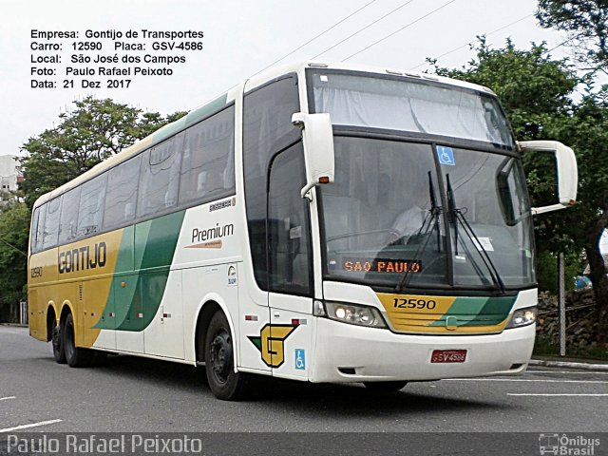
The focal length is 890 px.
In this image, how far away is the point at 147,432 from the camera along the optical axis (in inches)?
313

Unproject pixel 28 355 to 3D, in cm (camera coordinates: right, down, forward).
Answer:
(-646, 300, 2094)

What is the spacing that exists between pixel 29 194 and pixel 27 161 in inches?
80.2

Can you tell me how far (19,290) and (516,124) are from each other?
155 feet

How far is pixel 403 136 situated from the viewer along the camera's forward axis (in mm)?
8961

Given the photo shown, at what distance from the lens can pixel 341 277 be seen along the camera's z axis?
8.29m

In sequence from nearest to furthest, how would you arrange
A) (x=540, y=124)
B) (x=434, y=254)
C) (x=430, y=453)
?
(x=430, y=453) → (x=434, y=254) → (x=540, y=124)

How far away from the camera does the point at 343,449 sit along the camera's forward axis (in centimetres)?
692

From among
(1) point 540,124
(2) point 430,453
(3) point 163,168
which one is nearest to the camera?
(2) point 430,453

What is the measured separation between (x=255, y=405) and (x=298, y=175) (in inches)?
105

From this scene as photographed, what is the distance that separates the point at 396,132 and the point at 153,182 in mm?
5078

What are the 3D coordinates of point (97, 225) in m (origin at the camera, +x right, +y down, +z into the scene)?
(-3.63, -0.04, 15.64)

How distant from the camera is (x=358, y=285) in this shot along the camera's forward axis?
8.27 meters

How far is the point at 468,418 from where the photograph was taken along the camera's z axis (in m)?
8.52

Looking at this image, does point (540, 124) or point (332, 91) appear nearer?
point (332, 91)

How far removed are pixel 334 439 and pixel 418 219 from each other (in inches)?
94.6

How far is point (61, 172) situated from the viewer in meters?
49.1

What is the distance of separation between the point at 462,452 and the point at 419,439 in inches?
25.2

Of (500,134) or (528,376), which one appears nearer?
(500,134)

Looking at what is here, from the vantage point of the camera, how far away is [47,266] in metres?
19.2

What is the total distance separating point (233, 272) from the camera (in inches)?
393

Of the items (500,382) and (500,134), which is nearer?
(500,134)

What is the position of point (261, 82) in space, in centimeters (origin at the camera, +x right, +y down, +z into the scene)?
(-47, -162, 990)
